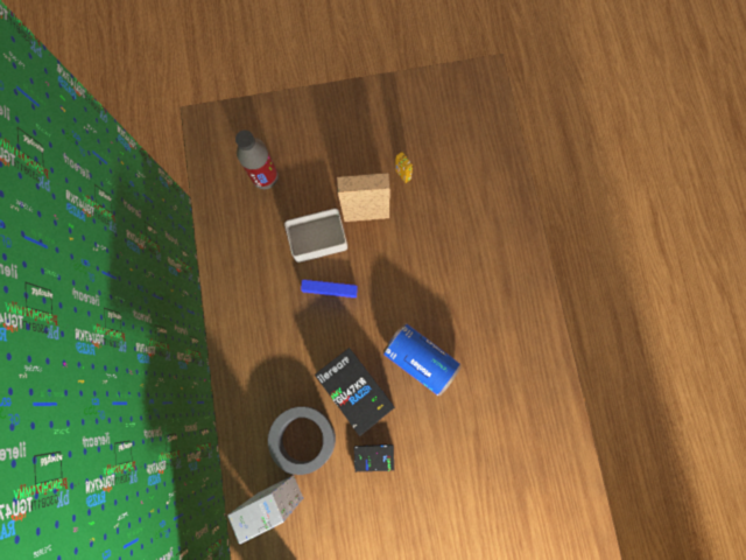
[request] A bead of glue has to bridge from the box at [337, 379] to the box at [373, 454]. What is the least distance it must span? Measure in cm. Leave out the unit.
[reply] 1.8
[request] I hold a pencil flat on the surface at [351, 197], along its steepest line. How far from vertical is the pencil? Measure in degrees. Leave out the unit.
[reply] 1
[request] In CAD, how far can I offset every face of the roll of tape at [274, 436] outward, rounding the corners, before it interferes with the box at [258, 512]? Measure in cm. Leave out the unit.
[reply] 0.9
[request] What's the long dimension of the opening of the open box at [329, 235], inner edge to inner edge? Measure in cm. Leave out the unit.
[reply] 9.6
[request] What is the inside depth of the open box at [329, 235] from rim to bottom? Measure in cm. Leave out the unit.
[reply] 3.9
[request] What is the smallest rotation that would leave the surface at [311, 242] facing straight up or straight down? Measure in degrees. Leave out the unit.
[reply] 0
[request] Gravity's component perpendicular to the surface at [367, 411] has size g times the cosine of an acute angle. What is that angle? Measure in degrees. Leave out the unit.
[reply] 0
